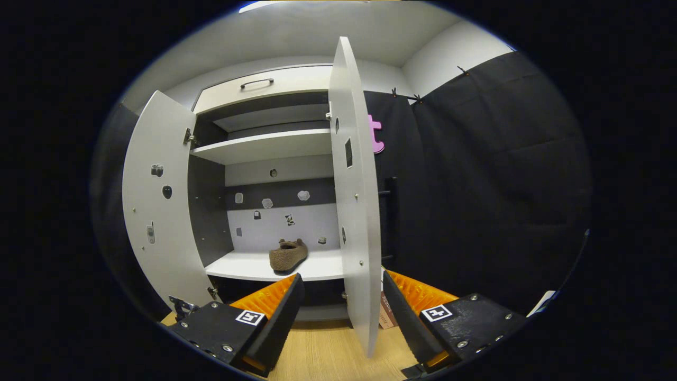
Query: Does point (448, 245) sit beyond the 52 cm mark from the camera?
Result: Yes
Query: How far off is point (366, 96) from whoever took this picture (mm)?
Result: 1030 mm
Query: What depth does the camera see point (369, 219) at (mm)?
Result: 179 mm
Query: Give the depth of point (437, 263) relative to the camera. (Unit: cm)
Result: 93.2 cm
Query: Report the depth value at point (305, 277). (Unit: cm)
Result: 43.7 cm
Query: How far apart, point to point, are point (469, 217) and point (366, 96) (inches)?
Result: 45.3 in
